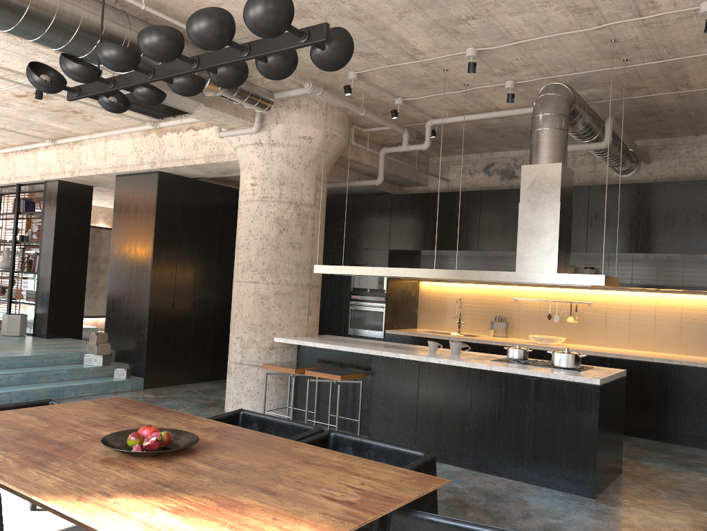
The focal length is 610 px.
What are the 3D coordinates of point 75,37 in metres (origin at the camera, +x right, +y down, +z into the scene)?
(-2.02, -1.65, 4.45)

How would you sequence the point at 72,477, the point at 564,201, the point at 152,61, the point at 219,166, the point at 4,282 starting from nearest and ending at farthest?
the point at 72,477 < the point at 152,61 < the point at 564,201 < the point at 219,166 < the point at 4,282

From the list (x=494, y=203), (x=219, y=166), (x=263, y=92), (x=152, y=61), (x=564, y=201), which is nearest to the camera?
(x=152, y=61)

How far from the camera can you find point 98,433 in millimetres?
3060

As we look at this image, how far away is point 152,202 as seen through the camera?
853 cm

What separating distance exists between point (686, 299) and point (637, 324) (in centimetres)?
68

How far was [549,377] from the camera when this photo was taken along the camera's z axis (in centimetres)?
510

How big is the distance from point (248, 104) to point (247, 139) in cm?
104

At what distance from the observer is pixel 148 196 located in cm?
860

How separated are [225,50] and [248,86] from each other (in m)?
3.42

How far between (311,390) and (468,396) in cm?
211

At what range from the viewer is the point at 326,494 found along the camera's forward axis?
2.37 meters

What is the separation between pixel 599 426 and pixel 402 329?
16.1 ft

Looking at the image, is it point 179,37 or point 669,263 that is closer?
point 179,37

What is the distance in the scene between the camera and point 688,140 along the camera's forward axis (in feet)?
26.3

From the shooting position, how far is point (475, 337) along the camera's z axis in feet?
29.2

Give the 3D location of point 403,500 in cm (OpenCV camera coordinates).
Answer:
(19, 90, 235)

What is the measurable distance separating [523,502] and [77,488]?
11.4 ft

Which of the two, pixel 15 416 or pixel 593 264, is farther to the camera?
pixel 593 264

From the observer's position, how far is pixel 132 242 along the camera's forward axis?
8741mm

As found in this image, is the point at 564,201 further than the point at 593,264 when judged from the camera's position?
No

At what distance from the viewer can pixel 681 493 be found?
5.15 meters

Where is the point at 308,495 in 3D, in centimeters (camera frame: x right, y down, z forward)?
(-17, 88, 235)
